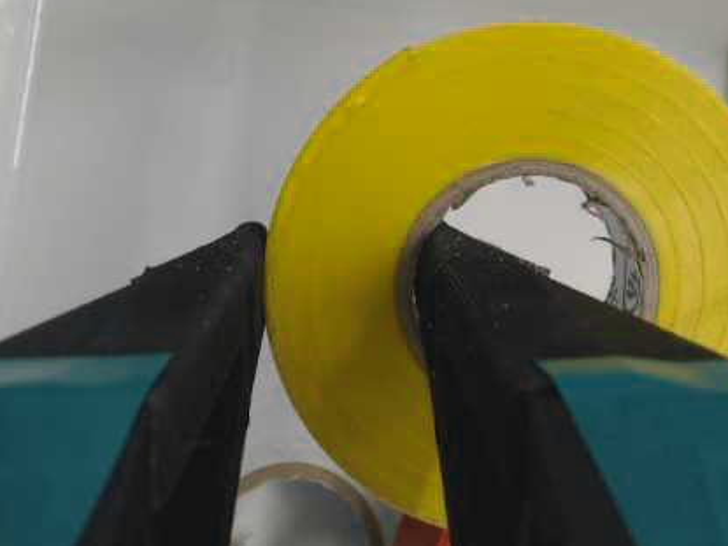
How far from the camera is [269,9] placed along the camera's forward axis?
25.3 centimetres

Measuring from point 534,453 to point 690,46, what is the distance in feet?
0.60

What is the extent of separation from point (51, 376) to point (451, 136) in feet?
0.21

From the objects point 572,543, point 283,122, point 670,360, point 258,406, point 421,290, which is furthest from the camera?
point 283,122

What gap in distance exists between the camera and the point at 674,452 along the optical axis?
80 mm

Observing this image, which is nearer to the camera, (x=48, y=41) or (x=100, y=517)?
(x=100, y=517)

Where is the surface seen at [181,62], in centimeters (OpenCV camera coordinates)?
(-4.2, -4.8, 25.3)

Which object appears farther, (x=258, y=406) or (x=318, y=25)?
(x=318, y=25)

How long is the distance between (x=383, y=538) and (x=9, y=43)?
0.452ft

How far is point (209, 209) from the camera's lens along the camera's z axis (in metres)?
0.25

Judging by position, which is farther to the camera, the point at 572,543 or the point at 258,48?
the point at 258,48

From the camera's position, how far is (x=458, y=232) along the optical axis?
136 mm

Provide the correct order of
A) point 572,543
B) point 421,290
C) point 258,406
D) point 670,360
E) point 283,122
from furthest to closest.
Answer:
point 283,122
point 258,406
point 421,290
point 670,360
point 572,543

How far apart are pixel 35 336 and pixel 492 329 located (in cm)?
4.6

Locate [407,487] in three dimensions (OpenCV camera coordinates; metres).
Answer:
(0.006, 0.027, 0.145)

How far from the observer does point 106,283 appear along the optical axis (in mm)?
252

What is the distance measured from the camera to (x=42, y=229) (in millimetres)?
253

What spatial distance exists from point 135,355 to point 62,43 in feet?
0.55

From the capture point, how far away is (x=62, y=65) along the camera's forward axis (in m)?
0.25

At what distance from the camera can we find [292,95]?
25.2 cm

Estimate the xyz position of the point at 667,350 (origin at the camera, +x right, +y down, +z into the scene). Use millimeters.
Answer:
(28, 7, 106)

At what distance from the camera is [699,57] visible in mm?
248
